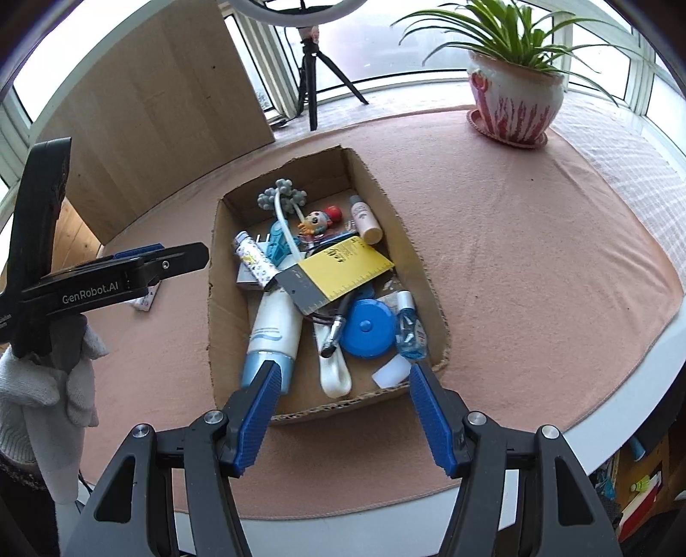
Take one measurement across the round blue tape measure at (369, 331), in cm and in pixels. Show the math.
True size ≈ 4.8 cm
Edges: (362, 357), (379, 301)
Apparent size = √((379 − 362)² + (357 − 301)²) = 59 px
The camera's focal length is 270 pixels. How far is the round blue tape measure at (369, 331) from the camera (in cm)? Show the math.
Distance from the camera = focal length × true size ÷ apparent size = 270 × 4.8 ÷ 59 = 22.0 cm
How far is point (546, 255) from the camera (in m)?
0.22
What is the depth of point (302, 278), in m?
0.22
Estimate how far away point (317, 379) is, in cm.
21.8
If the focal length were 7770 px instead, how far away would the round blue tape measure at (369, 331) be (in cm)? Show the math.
Distance from the camera = focal length × true size ÷ apparent size = 7770 × 4.8 ÷ 59 = 632.1 cm
